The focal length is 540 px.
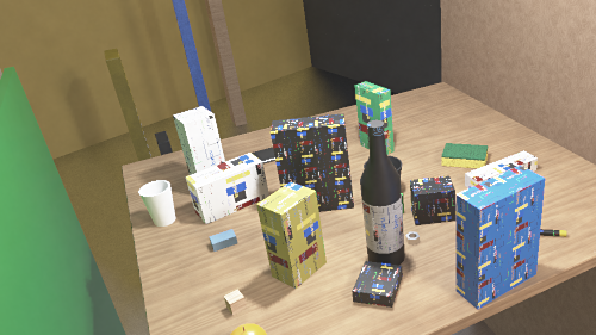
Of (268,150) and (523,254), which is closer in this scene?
(523,254)

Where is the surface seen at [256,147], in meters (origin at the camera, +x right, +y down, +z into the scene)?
(-0.115, -0.059, 1.604)

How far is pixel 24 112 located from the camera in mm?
1392

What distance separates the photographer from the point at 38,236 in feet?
3.82

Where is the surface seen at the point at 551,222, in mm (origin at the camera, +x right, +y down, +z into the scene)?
(542, 120, 1091)

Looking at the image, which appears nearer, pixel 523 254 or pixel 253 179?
pixel 523 254

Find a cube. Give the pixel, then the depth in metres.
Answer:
(235, 302), 1.011 metres

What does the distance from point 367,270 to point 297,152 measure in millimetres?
313

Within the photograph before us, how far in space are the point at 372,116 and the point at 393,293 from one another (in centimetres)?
58.1

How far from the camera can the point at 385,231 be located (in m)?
1.01

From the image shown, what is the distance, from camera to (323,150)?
1.18 meters

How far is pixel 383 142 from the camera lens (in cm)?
94.6

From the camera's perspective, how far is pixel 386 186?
963mm

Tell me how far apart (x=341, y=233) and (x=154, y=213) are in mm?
431

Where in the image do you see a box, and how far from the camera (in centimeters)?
(199, 140), 133.4 centimeters

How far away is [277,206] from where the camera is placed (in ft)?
3.25

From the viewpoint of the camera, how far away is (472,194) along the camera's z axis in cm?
85.4

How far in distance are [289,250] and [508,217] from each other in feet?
1.31

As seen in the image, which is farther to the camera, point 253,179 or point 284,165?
point 253,179
